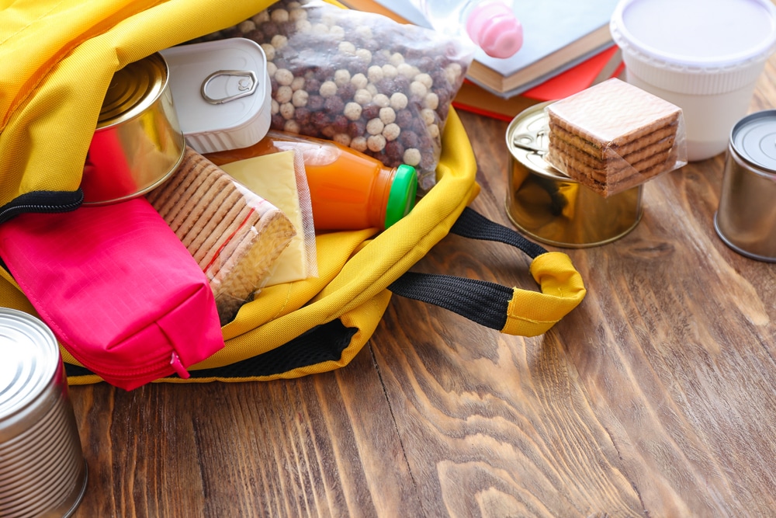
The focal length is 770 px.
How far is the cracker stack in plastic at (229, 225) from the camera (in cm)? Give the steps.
Edge pixels: (149, 191), (260, 287)
Physical span ≈ 12.8 cm
Apparent span = √((260 − 149)² + (287 − 191)²) = 147 px
Depth = focal length × physical span / apparent span = 770 × 12.8 / 147 = 67.0 cm
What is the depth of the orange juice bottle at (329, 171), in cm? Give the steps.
Edge pixels: (206, 155), (404, 216)
Physical span ≈ 20.5 cm
Apparent span = √((404 − 206)² + (216 − 155)²) = 207 px
Depth = focal length × physical span / apparent span = 770 × 20.5 / 207 = 76.3 cm
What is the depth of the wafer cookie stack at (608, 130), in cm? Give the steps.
Edge pixels: (548, 135), (685, 136)
Physical span ≈ 12.8 cm
Apparent span = √((685 − 548)² + (136 − 135)²) = 137 px
Depth = focal length × physical span / apparent span = 770 × 12.8 / 137 = 71.9 cm
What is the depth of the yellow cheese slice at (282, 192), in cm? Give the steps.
Edge pixels: (262, 155), (288, 283)
Physical span ≈ 12.4 cm
Apparent span = √((288 − 262)² + (283 − 155)²) = 131 px
Depth = focal length × physical span / apparent span = 770 × 12.4 / 131 = 72.9 cm
